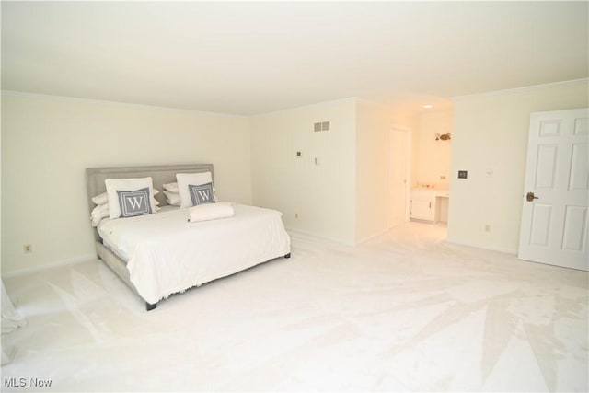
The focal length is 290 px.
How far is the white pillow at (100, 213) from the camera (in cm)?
385.5
